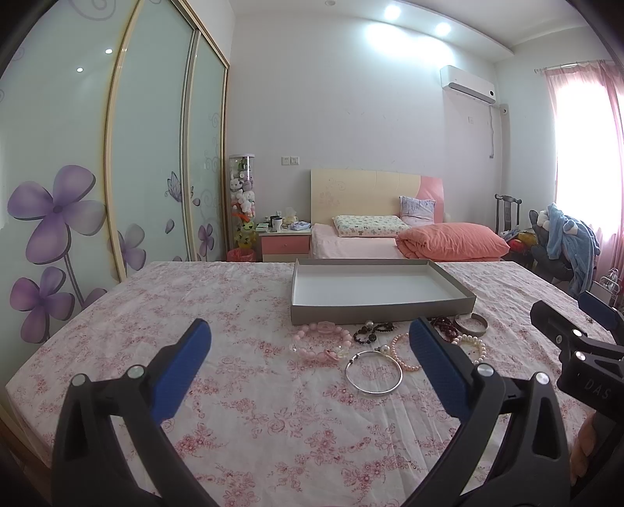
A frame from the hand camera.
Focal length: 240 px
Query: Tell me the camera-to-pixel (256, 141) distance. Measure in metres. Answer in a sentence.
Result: The estimated depth of pixel (256, 141) from the camera is 2.16 meters.
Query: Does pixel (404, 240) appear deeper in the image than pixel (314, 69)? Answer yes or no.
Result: No
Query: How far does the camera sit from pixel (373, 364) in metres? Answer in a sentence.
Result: Pixel (373, 364) sits 0.27 meters from the camera.
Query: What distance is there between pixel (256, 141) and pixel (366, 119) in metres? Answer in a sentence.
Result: A straight line from pixel (256, 141) to pixel (366, 119) would be 1.14 meters long.
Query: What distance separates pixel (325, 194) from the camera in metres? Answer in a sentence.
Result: In this image, the depth of pixel (325, 194) is roughly 2.28 meters.
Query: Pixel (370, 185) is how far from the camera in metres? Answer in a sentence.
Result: The estimated depth of pixel (370, 185) from the camera is 2.28 meters.
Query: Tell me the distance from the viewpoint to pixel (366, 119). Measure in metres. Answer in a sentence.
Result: From the viewpoint of this photo, pixel (366, 119) is 2.13 meters away.
